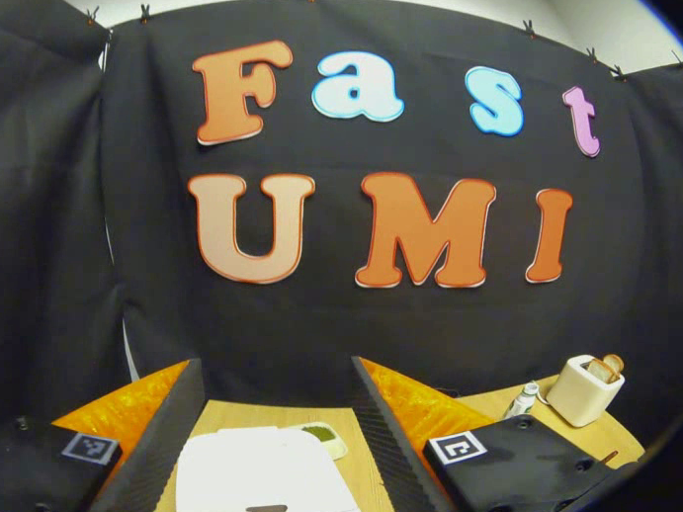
Operator: Figure out whether the surface at x=130, y=58 or the surface at x=419, y=412 is nearer the camera.
[A] the surface at x=130, y=58
[B] the surface at x=419, y=412
Robot: B
Operator: what is distance of the surface at x=291, y=201 to the camera
[A] 1352 mm
[B] 749 mm
Robot: B
Operator: How far is the surface at x=187, y=137 from where the picture was taken?
[A] 187 mm
[B] 727 mm
[C] 369 mm
[D] 1433 mm
Robot: B
Operator: The surface at x=291, y=201 is how far from the surface at x=187, y=137?
[A] 360 mm
[B] 223 mm
Robot: A
Operator: How far is the surface at x=384, y=271 from me, looking through this camera?
[A] 1348 mm
[B] 790 mm
Robot: B
